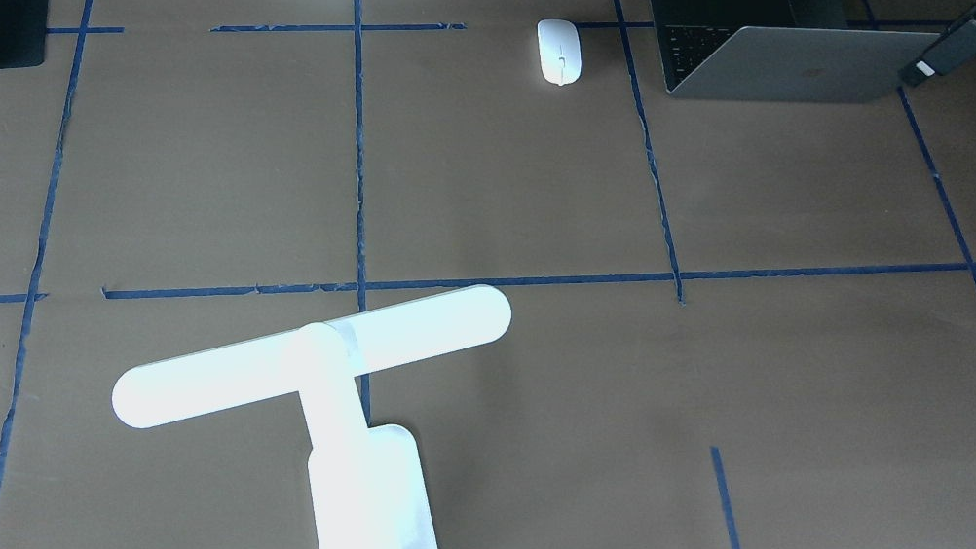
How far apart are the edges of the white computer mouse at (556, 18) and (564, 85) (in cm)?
11.0
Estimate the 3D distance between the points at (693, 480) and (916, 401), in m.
0.305
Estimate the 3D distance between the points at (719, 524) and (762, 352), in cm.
20.9
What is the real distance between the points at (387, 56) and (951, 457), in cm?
85.8
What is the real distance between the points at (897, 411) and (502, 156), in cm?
56.5
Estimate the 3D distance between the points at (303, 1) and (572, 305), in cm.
58.9
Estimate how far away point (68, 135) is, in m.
0.905
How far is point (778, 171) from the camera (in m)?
0.927
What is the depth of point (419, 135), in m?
0.928
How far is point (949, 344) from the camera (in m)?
0.842
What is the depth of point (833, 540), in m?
0.744
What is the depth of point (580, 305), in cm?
84.1
